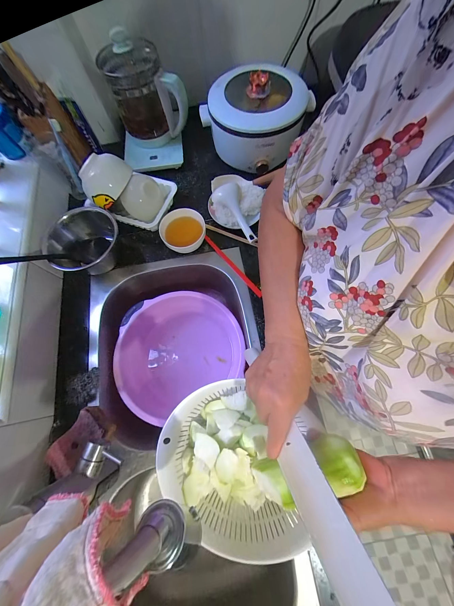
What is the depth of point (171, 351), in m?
0.54
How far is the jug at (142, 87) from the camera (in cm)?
58.1
